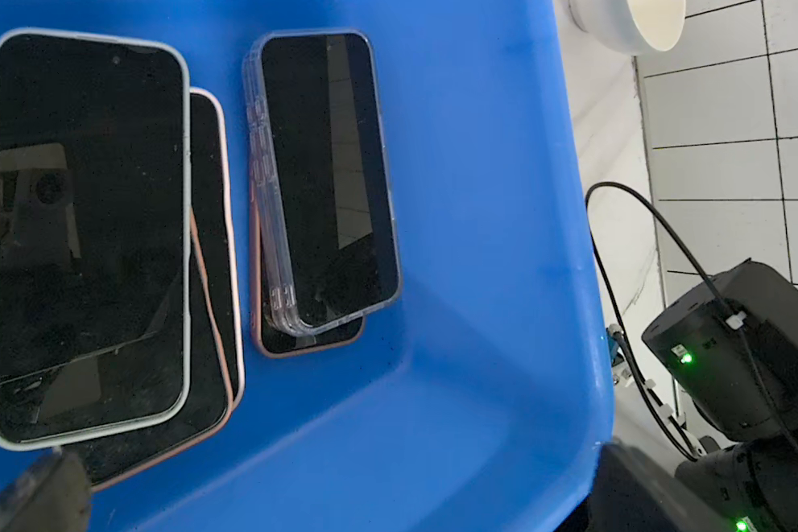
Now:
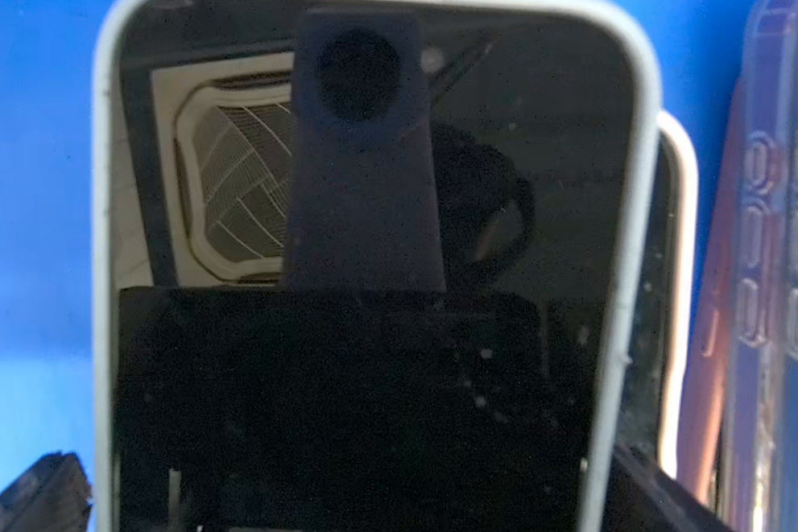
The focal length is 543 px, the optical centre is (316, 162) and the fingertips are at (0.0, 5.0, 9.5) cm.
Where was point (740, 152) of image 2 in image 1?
[245, 113]
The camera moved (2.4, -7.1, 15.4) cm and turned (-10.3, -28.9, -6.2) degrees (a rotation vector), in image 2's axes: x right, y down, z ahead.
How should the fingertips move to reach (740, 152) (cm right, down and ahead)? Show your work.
In image 1: (245, 113)
Lens distortion: small
With the camera's turn undone = (245, 113) rotated by (10.3, 28.9, 6.2) degrees = (545, 11)
Shift in x = 545 - 740 = -195 px
Pixels from centre = 545 - 316 = 229 px
Depth = (focal length * move right - pixels from centre * move ahead) / shift = (543 * 2.4 - 229 * 15.4) / (-195) = (1303.2 - 3526.6) / (-195) = -2223.4 / (-195) = 11.4 cm
Right of the camera = (x - centre x) * depth / focal length = (740 - 316) * 11.4 / 543 = 8.9 cm
Down from the camera = (y - centre y) * depth / focal length = (152 - 162) * 11.4 / 543 = -0.2 cm
From the fingertips = (right, down, depth) - fingertips = (8.9, -0.2, 11.4) - (0.0, 5.0, 9.5) = (8.9, -5.2, 1.9) cm
Between the fingers? no
